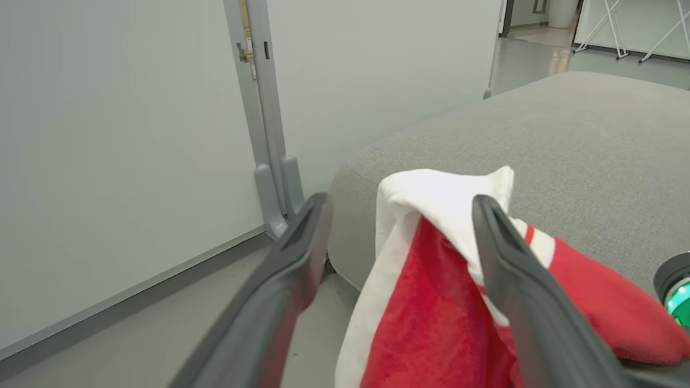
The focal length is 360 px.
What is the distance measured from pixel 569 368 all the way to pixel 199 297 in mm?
860

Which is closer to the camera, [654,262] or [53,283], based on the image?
[654,262]

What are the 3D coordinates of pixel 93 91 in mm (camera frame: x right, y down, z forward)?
(-395, -163, 594)

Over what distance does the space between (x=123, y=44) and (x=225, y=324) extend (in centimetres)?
67.3

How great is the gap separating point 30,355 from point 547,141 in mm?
1039

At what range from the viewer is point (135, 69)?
618 millimetres

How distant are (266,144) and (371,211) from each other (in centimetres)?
37.8

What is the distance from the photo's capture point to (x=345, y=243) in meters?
0.64

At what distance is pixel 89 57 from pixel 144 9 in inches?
4.47

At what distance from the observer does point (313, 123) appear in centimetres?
88.7

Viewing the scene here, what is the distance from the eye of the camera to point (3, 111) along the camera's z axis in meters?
0.54

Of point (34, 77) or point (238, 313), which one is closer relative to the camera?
point (238, 313)

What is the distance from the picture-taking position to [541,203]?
44.5 centimetres

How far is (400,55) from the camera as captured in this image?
0.98 m

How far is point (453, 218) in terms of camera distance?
13.2cm

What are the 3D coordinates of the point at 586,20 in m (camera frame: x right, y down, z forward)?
(2.154, -1.563, 2.853)

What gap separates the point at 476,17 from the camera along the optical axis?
113.7 cm

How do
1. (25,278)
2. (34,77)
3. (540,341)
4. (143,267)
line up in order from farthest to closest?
(143,267) → (25,278) → (34,77) → (540,341)

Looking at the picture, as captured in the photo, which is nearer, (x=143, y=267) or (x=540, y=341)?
(x=540, y=341)

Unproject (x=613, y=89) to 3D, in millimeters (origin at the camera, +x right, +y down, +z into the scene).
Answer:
(721, -281, 854)

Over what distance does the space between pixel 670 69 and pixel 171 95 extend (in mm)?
3425

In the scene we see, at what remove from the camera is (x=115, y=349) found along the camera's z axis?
71.9 centimetres

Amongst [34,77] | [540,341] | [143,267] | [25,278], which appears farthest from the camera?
[143,267]
